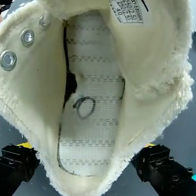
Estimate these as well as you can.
The camera is separated from the shoe located at (91,102) by 4.9 inches.
Measured from the camera, the spot at pixel (59,181) is 3.0 inches away.
Measured from the camera, the spot at pixel (40,97) is 2.9 inches away.
Relative to the camera, the spot at pixel (67,161) sits at a depth of 4.4 inches.
Of the pair the spot at pixel (62,181) and the spot at pixel (134,181), the one farther out is the spot at pixel (134,181).
The range from the camera to the spot at pixel (67,132) is 4.5 inches.
The real-world distance between the spot at pixel (67,132) and the shoe located at (91,102) is approximately 1.7 inches.
